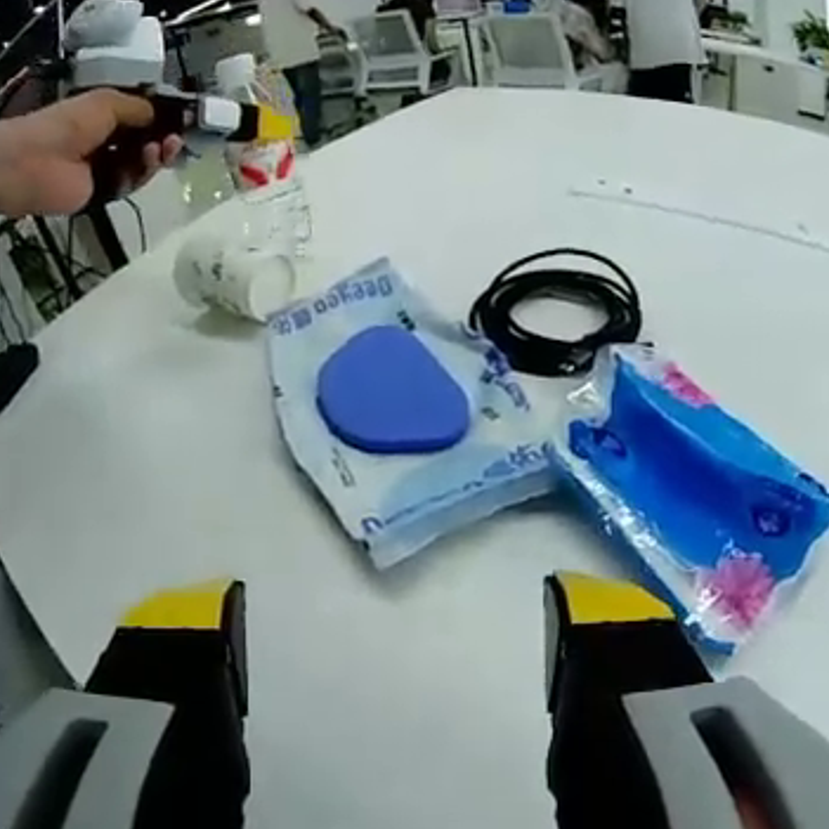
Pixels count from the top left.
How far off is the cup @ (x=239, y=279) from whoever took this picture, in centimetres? Around 34.6 cm.
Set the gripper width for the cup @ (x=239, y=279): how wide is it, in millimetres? 50 mm
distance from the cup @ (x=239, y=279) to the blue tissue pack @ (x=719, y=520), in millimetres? It's about 330 mm.
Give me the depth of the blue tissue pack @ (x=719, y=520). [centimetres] It's about 16.9 cm away.
